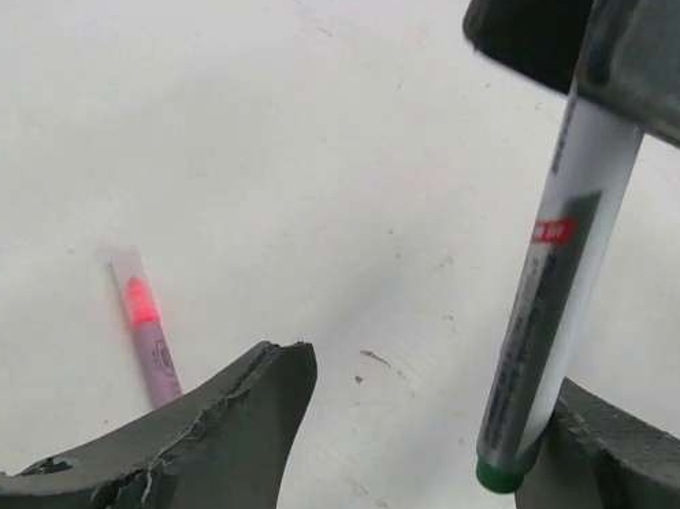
<question>State the lateral offset of the pink pen with respect to the gripper tips. A rough figure will do.</question>
<answer>110 mm left.</answer>
<question>What forward advance puts the fingertips level with the pink pen? A rough figure will do.</question>
<answer>60 mm.</answer>
